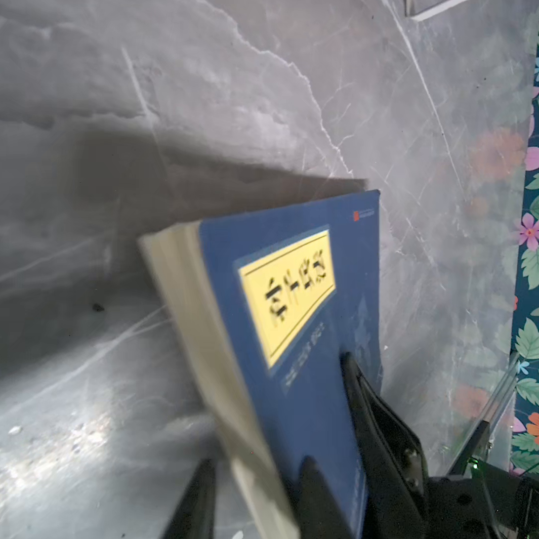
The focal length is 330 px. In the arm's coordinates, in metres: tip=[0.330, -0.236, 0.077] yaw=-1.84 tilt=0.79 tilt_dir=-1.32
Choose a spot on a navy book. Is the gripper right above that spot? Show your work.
Navy book: pixel (269, 279)
Spot straight below the gripper: (251, 477)
Gap right in the image ≈ 0.017 m
Gap up in the image ≈ 0.052 m
Image right, in the arm's axes = (cos(yaw), sin(yaw)) = (cos(-1.84), sin(-1.84)) = (-0.266, -0.964)
Image up, in the arm's axes = (-sin(yaw), cos(yaw)) = (0.964, -0.266)
Move = gap right × image right + gap up × image up = 0.017 × (-0.266, -0.964) + 0.052 × (0.964, -0.266) = (0.046, -0.030) m
Target = tip + move = (0.330, -0.236) + (0.046, -0.030) = (0.376, -0.266) m
Distance to move = √(0.046² + (-0.030)²) = 0.055 m
Lined up (within 0.02 m)? 0.055 ≥ 0.02, so no
